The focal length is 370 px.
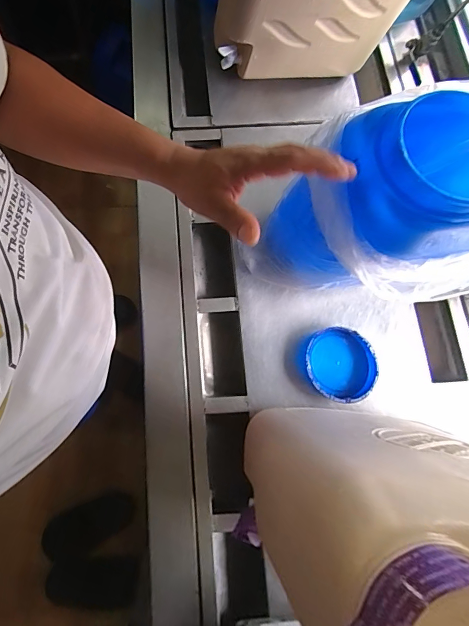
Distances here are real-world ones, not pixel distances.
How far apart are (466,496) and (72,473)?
1.249 meters

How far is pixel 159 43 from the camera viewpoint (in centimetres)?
74.6

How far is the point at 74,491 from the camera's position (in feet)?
4.332

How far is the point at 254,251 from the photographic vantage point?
679 millimetres

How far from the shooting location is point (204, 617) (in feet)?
2.334

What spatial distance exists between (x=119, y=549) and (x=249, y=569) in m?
0.720

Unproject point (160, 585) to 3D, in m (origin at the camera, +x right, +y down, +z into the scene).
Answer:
(-0.138, 0.414, 0.712)

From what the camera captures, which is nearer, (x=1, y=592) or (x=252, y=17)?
(x=252, y=17)

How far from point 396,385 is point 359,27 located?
0.665m

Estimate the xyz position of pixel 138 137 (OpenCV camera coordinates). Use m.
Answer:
(-0.096, -0.174, 0.323)

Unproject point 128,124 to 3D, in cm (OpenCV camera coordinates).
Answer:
(-10.7, -19.0, 32.4)

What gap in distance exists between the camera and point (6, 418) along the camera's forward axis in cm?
26.7

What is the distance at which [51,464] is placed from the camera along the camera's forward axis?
4.332 ft

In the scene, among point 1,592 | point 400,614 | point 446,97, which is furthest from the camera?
point 1,592

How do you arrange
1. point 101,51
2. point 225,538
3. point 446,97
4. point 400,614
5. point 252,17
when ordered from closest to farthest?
point 400,614, point 446,97, point 252,17, point 225,538, point 101,51

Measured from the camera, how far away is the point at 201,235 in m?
0.772

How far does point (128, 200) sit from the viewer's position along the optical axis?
1.373m

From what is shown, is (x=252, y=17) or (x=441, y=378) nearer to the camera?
(x=252, y=17)

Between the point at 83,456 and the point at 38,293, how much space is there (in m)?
1.225

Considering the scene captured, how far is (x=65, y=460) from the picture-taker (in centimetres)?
132.9

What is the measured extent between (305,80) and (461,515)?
81.0 centimetres

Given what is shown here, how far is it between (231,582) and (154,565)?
5.16 inches
